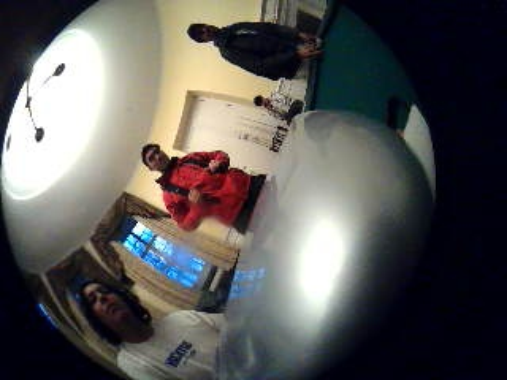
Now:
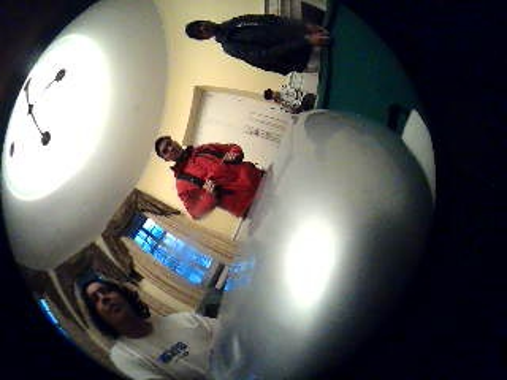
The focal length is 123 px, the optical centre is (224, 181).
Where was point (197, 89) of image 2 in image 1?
[189, 94]
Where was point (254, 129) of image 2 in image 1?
[242, 134]
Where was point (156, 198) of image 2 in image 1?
[146, 201]
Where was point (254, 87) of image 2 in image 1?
[244, 94]
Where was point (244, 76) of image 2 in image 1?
[236, 82]
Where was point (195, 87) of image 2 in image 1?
[187, 92]
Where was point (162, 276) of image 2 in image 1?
[154, 280]
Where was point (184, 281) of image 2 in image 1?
[177, 285]
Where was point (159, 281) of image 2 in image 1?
[151, 285]
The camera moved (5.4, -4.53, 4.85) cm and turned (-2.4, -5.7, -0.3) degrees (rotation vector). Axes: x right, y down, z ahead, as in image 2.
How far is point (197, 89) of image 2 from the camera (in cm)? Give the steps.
Match in image 1: (189, 94)
Lens distortion: too large to triangulate
Depth ≈ 228.0 cm
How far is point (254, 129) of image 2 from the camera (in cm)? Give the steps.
Match in image 1: (242, 134)
Lens distortion: small
With the camera's turn undone = (242, 134) rotated by (2.4, 5.7, 0.3) degrees = (255, 127)
Parallax in y = 127 - 129 = -2 px, too small to triangulate
Depth ≈ 225.8 cm
